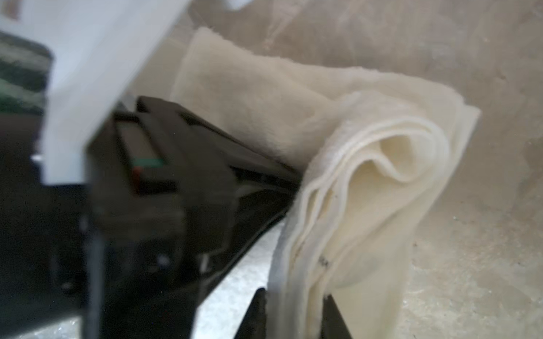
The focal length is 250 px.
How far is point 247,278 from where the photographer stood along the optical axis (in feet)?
0.56

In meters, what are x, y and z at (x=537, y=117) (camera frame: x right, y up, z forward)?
(0.168, 0.031, 0.141)

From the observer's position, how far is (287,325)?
8.4 centimetres

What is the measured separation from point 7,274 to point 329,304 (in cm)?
8.1

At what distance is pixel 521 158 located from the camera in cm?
14.4

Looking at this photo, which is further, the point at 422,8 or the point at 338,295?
the point at 422,8

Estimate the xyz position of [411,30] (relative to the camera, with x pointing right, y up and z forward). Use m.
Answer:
(0.089, 0.082, 0.146)

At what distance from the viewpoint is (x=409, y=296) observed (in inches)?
6.26

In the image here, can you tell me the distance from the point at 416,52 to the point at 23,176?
184 mm

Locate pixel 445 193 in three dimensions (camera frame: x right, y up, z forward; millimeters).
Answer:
(113, -14, 151)

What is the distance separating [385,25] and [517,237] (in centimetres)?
15.3

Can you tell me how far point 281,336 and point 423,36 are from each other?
0.563 feet

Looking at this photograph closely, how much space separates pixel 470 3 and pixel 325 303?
0.603ft

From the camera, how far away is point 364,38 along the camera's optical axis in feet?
0.49

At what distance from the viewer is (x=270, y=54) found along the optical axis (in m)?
0.16

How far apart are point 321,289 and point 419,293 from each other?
0.11 m

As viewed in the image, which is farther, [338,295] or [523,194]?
[523,194]

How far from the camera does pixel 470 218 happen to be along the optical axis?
0.15 m

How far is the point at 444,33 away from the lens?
144 mm

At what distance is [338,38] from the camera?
0.15m
